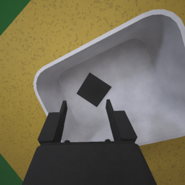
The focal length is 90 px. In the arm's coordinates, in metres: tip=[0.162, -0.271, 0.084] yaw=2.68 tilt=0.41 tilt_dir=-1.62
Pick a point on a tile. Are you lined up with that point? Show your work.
Tile: at (93, 89)
Going straight down, the gripper lands at: (92, 92)
Error right in the picture ≈ 0.004 m
Error up in the picture ≈ 0.006 m
Picture right, in the arm's axes = (cos(yaw), sin(yaw)) = (cos(2.68), sin(2.68)) = (-0.895, 0.445)
Picture up, in the arm's axes = (-sin(yaw), cos(yaw)) = (-0.445, -0.895)
Move = error right × picture right + error up × picture up = 0.004 × (-0.895, 0.445) + 0.006 × (-0.445, -0.895) = (-0.006, -0.004) m
Goal = tip + move = (0.162, -0.271) + (-0.006, -0.004) = (0.156, -0.275) m
Length of the move = √((-0.006)² + (-0.004)²) = 0.007 m
Lined up (within 0.02 m)? 0.007 < 0.02, so yes
